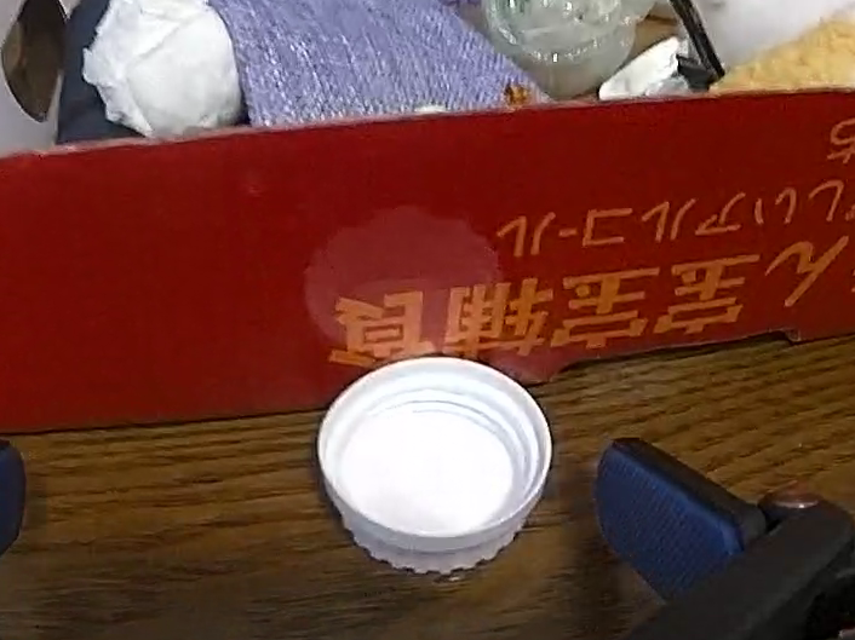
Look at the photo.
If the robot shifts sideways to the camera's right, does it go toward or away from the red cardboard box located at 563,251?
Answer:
Toward.
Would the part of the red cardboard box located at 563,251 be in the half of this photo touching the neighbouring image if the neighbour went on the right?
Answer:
Yes.
